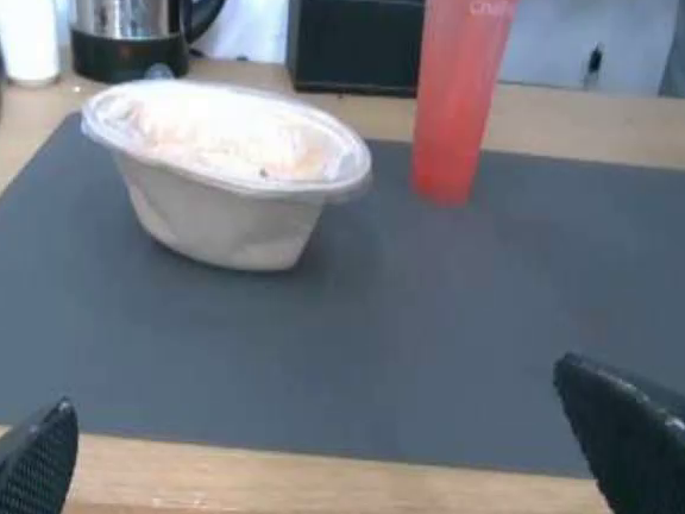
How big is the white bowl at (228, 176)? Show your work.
True size ≈ 15.4 cm
Opposite edges: (114, 156), (348, 198)
Size in the image = √((348 - 114)² + (198 - 156)²) = 238 px
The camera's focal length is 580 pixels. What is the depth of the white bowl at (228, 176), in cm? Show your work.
Distance from the camera = focal length · true size / size in the image = 580 · 15.4 / 238 = 37.5 cm
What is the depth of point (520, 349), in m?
0.367
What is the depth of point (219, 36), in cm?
82.0
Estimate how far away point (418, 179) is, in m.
0.523
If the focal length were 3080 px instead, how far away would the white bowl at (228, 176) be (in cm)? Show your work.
Distance from the camera = focal length · true size / size in the image = 3080 · 15.4 / 238 = 199.3 cm
